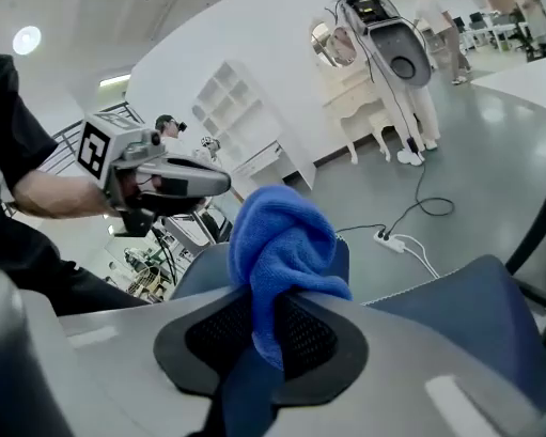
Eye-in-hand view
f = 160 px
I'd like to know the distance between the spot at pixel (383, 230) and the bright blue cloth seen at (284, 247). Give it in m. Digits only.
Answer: 1.07
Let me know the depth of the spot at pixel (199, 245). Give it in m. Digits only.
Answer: 2.38
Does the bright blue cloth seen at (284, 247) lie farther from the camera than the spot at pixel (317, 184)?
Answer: no
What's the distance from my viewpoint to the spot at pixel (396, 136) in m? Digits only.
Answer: 1.57
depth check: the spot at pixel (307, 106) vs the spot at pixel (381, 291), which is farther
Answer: spot at pixel (307, 106)
